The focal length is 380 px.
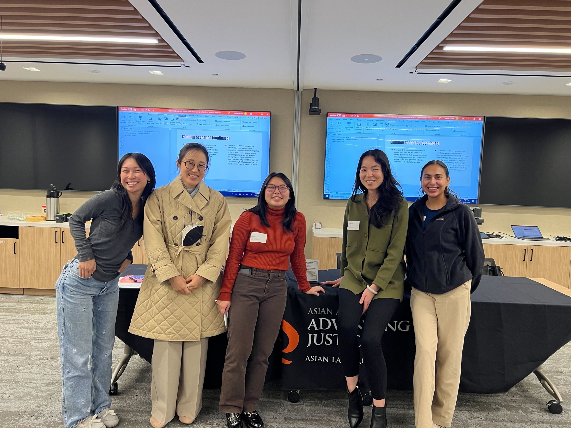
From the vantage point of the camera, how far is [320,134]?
4.95 m

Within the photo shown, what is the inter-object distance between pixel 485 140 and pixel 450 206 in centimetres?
330

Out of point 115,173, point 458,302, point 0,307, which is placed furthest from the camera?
point 115,173

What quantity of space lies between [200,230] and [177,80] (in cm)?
321

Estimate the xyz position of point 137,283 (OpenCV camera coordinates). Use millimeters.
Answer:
(-994, 466, 2523)

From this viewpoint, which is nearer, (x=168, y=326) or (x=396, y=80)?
(x=168, y=326)

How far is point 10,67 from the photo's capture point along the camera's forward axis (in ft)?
14.2

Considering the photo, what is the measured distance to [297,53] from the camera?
3436mm

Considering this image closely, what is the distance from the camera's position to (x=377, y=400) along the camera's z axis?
207 centimetres

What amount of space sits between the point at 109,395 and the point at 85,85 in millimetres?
4070

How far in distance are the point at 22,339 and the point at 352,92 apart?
448 cm

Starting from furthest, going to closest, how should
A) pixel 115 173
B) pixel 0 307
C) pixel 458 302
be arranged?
1. pixel 115 173
2. pixel 0 307
3. pixel 458 302

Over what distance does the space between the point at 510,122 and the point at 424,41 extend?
7.71 ft

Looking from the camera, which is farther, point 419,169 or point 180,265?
point 419,169

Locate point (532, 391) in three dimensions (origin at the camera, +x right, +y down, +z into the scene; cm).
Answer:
(176, 126, 268)

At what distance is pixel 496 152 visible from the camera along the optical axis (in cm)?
480

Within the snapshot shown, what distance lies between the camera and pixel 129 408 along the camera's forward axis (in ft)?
7.59

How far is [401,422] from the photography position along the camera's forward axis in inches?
88.8

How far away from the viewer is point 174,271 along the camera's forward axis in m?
2.04

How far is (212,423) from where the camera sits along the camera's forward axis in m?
2.19

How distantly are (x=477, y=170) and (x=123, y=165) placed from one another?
14.3ft

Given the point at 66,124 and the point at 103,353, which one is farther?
the point at 66,124

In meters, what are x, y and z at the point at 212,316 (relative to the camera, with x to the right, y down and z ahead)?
(-0.42, 0.59, 2.15)
